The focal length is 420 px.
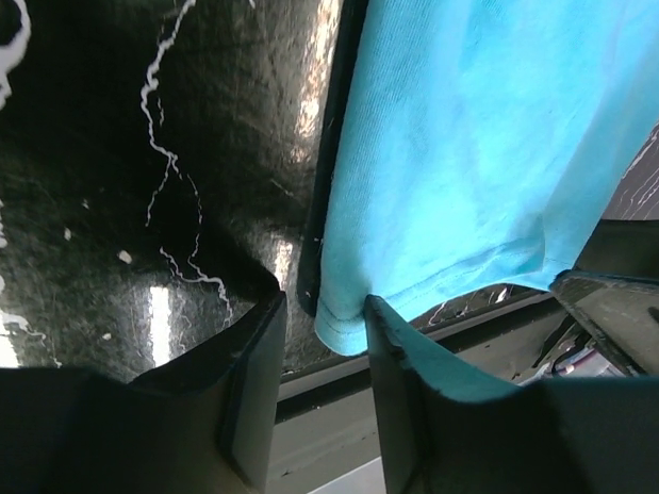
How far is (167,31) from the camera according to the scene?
8.1 centimetres

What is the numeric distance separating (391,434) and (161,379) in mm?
50

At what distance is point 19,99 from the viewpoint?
76 mm

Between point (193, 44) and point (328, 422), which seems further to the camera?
point (328, 422)

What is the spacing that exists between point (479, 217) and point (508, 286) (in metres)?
0.107

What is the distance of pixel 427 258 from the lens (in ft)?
0.536

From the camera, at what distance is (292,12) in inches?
3.55

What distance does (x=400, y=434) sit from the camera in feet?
0.256

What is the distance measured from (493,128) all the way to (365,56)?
0.203 feet

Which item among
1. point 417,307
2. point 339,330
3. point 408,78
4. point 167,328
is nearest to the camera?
point 408,78

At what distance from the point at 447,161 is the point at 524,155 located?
0.147ft

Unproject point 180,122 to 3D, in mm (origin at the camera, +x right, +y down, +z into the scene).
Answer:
(-34, -28, 93)

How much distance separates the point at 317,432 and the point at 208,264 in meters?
0.160

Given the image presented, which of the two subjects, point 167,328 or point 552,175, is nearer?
point 167,328

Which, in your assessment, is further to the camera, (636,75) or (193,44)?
(636,75)

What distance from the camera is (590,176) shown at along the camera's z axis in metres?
0.192

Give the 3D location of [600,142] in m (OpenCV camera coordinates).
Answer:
(0.120, -0.046, 0.181)

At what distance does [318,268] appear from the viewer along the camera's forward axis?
0.498 ft

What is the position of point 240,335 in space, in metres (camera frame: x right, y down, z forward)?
(-0.021, 0.021, 0.099)

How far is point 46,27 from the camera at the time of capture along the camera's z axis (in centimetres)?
7.1

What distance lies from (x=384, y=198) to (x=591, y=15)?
8.5 cm

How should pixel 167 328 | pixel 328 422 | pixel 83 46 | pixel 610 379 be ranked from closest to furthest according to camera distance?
pixel 610 379 → pixel 83 46 → pixel 167 328 → pixel 328 422

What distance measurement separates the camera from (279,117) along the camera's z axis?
0.105 m
